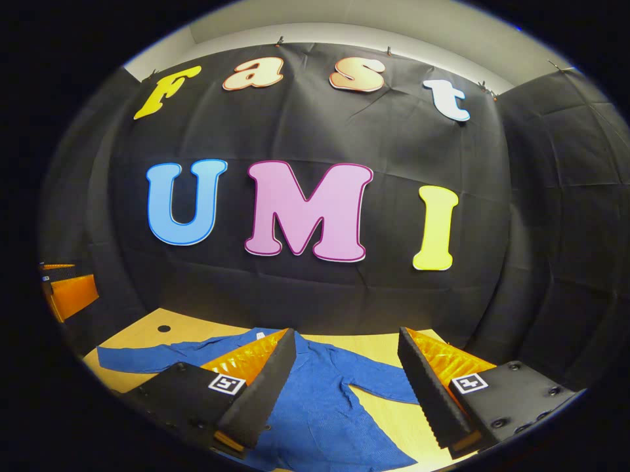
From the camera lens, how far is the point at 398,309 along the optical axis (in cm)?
63.5

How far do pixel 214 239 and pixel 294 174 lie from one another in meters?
0.334

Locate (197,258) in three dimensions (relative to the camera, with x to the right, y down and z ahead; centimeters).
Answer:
(-39.8, 8.2, 62.6)

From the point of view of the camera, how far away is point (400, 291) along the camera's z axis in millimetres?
620

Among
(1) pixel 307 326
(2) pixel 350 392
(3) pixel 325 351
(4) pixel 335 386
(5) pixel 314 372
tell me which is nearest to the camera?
(2) pixel 350 392

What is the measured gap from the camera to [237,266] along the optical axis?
2.055 feet

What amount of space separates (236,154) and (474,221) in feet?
2.838

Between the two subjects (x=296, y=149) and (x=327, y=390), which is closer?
(x=327, y=390)

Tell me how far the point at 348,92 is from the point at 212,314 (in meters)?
1.029

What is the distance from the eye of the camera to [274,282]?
2.069 ft

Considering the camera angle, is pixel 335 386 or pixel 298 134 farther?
pixel 298 134

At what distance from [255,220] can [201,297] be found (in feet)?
1.290

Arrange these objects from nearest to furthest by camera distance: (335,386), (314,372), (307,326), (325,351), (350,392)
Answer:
(350,392) < (335,386) < (314,372) < (325,351) < (307,326)

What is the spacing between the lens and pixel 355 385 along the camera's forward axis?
382mm

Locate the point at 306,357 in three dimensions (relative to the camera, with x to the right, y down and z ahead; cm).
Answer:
(-3.8, 39.9, 51.7)

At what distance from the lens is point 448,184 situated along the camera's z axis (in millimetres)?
598

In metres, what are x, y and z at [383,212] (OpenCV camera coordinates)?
(0.200, -0.079, 0.590)

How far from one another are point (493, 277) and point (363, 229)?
2.080 ft

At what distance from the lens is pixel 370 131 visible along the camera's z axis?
0.581m

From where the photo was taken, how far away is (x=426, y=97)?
22.68 inches

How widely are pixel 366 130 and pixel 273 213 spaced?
413 mm

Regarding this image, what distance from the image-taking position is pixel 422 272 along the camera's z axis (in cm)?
61.0
